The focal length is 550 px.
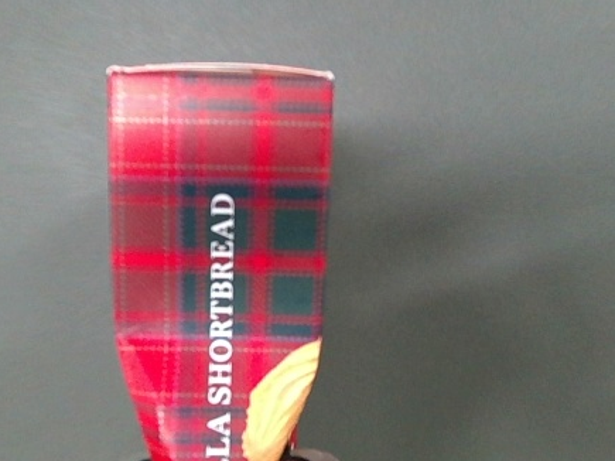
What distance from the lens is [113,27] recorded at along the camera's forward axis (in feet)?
0.801

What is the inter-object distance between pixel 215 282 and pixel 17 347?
21.6 cm

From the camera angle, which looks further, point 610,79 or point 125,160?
point 610,79

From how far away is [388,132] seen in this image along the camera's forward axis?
256 millimetres

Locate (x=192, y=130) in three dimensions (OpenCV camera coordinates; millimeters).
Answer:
(-20, -18, 96)

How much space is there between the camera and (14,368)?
26.7 centimetres

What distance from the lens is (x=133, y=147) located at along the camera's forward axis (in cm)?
9.5

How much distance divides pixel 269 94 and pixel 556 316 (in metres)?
0.227

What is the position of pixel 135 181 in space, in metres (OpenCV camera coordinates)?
(-0.031, -0.009, 0.096)

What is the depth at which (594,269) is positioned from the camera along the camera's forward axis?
270 millimetres

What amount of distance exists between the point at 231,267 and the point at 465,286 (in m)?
0.192

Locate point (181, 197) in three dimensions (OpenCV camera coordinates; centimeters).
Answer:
(-2.3, -0.6, 9.7)

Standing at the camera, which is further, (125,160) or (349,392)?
(349,392)

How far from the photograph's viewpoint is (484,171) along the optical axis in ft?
0.854

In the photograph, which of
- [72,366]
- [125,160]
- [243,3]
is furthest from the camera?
[72,366]

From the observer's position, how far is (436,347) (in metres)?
0.273

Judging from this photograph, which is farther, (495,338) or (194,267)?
(495,338)

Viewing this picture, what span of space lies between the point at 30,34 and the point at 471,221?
8.70 inches

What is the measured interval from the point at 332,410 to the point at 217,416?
186mm

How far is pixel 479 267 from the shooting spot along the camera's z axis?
0.267 metres

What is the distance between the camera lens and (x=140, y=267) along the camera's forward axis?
0.321 ft

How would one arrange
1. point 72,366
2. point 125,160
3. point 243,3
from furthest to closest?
point 72,366
point 243,3
point 125,160

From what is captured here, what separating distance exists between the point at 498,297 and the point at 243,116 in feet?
0.683
